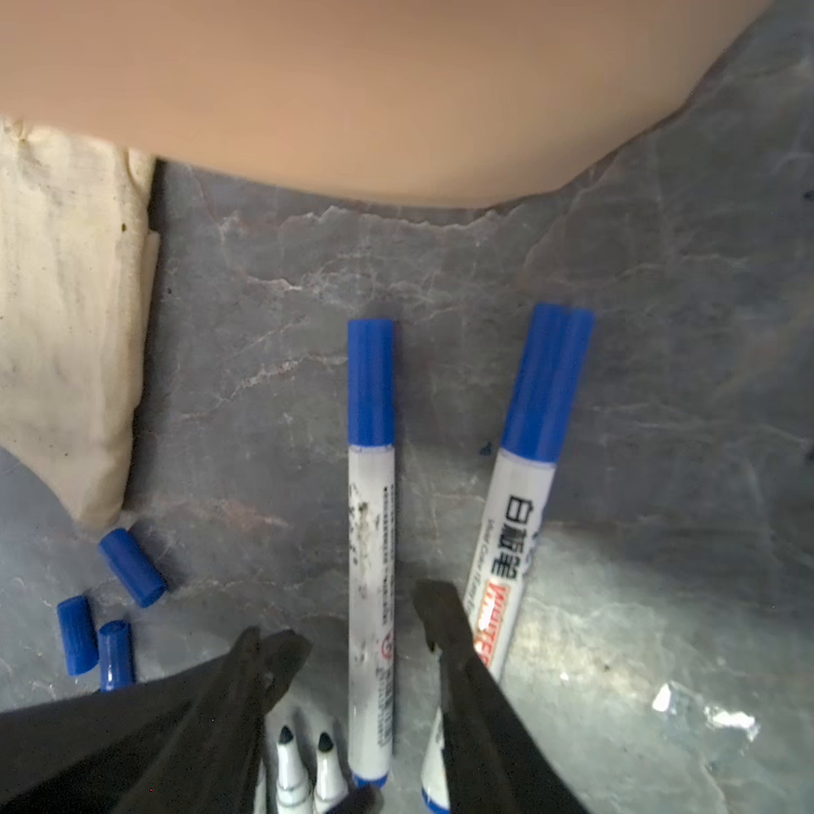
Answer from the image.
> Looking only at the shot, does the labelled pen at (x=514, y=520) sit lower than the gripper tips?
no
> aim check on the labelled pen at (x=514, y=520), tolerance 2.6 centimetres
no
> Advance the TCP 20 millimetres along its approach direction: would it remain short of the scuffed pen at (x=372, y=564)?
yes
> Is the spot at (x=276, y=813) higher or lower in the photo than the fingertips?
lower
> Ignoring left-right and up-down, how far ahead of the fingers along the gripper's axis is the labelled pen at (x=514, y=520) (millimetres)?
23 millimetres
